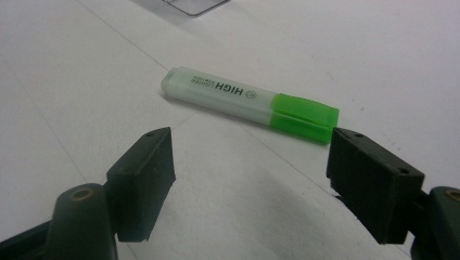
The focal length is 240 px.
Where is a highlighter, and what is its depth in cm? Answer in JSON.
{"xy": [246, 103], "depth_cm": 15.2}
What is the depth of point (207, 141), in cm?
15.0
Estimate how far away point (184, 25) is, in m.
0.231
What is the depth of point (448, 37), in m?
0.211
